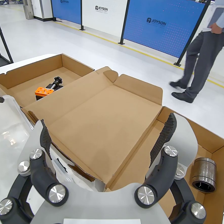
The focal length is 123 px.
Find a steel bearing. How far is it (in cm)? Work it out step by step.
Location: (203, 175)
Opposite edges: (203, 192), (203, 157)
Size in the image = 192 - 157 = 35 px
Real size: about 8.4 cm
Depth = focal length * real size / size in the image = 123 * 8.4 / 35 = 29.5 cm
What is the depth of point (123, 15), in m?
2.498
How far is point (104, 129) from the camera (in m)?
0.322
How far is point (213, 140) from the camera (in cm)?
34.7
